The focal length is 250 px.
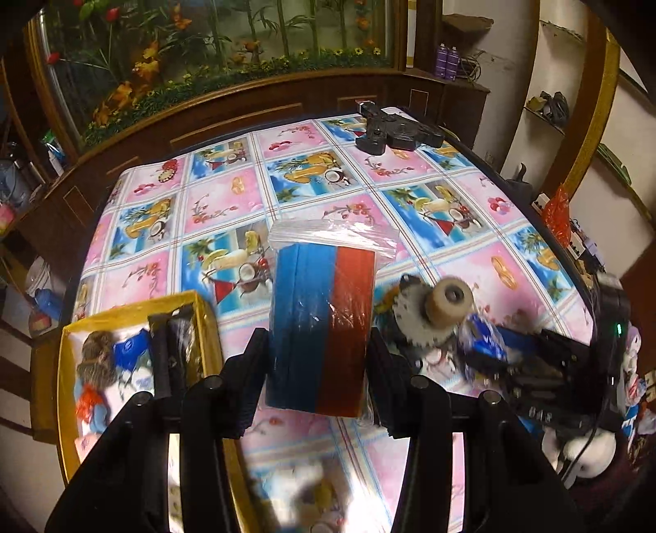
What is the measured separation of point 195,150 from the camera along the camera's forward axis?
1.600 feet

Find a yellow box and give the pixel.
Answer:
(66, 414)

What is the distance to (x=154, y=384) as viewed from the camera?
17.5 cm

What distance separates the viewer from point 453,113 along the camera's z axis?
1092 mm

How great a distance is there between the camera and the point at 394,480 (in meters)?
0.153

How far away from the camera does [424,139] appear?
42.7 cm

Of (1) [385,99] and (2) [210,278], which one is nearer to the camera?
(2) [210,278]

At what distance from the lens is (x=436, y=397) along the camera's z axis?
0.067m

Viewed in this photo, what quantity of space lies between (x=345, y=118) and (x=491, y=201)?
1.243ft

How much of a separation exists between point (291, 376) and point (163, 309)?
19.4 centimetres

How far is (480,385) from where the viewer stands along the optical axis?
193 mm

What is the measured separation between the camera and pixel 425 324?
0.183 m

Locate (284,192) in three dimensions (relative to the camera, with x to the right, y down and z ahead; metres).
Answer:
(-0.047, -0.115, 0.363)

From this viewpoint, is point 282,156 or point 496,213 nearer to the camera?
point 496,213

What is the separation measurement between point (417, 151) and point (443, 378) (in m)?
0.406

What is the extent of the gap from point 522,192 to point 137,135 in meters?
1.960

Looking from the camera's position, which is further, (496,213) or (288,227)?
(496,213)

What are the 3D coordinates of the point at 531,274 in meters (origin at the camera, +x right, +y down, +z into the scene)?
(0.294, 0.007, 0.251)
